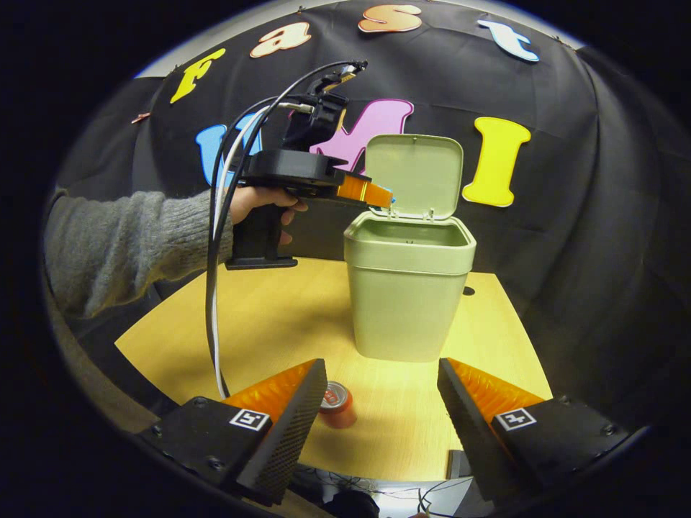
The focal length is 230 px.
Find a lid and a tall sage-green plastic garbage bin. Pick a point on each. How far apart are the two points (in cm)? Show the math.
Lid: pixel (412, 160), depth ~ 41.1 cm
Tall sage-green plastic garbage bin: pixel (427, 263), depth ~ 31.0 cm
Gap across the image ~ 23.3 cm
Depth gap = 41.1 - 31.0 = 10.1 cm
Total distance = sqrt(gap across the image**2 + depth gap**2) = sqrt(23.3**2 + 10.1**2) = 25.4 cm
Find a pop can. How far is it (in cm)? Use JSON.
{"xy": [338, 412], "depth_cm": 23.8}
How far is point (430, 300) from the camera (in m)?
0.343
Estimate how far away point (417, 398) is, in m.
0.340
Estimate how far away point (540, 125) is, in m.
0.405
